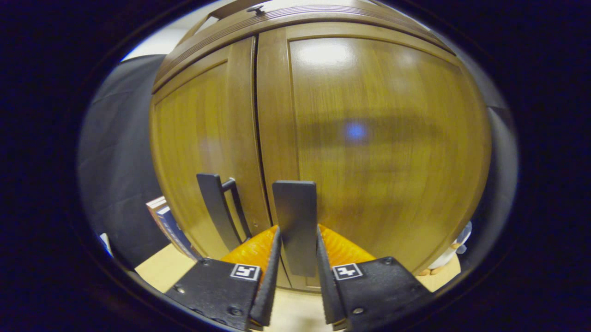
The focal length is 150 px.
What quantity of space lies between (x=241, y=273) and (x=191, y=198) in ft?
0.623

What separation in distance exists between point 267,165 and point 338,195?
0.070 meters

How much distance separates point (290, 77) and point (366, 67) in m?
0.062

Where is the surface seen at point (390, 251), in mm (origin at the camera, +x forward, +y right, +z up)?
(131, 121, -119)

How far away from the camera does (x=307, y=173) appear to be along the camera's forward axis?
0.122 meters

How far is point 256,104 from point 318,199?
11.0 centimetres

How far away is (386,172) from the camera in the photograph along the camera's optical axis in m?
0.104

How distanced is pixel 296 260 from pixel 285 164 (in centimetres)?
11.6

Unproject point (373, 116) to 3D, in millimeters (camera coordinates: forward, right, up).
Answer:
(93, 58, 46)

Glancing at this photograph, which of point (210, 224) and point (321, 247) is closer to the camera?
point (321, 247)

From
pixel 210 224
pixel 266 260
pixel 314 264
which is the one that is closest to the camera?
pixel 266 260

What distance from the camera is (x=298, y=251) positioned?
0.123m

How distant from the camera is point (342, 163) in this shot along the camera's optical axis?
11.2 cm

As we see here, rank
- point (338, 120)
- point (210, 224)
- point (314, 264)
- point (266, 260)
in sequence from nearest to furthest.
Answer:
point (266, 260) → point (338, 120) → point (314, 264) → point (210, 224)

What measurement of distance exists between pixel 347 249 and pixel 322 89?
13.5cm

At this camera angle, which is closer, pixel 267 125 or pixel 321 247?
pixel 321 247

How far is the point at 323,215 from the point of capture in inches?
5.25

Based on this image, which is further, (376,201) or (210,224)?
(210,224)

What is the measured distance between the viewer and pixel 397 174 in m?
0.102

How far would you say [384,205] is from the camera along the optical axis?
0.114 meters

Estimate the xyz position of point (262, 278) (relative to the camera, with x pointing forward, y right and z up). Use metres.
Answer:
(0.056, -0.018, -0.066)

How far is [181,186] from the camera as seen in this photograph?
0.184 m

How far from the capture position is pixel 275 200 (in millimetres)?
111
